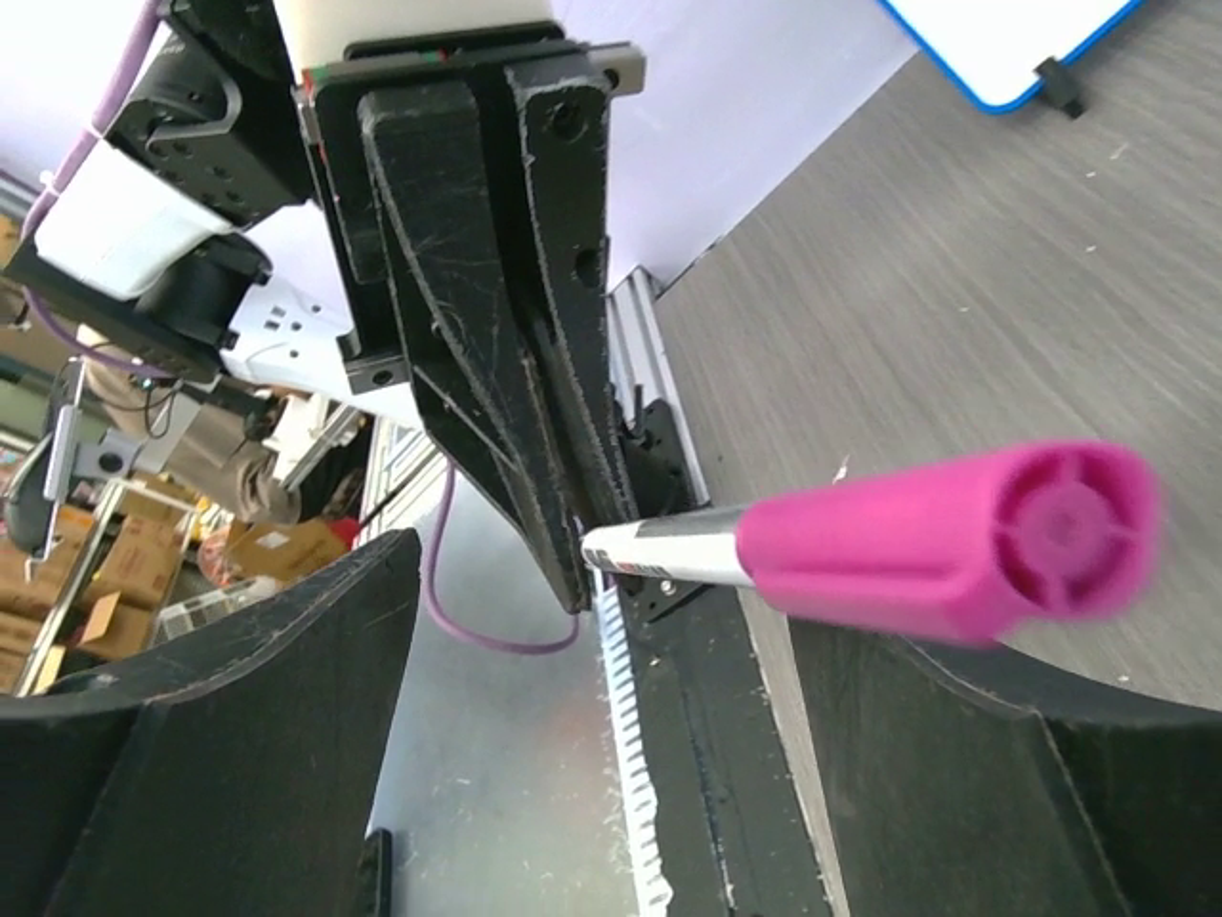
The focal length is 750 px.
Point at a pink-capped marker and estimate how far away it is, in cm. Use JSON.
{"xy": [965, 549], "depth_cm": 4.6}
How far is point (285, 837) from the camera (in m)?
0.088
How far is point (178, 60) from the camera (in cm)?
24.7
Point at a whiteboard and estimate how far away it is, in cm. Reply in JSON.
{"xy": [990, 46], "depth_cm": 47.4}
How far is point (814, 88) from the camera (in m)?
0.675
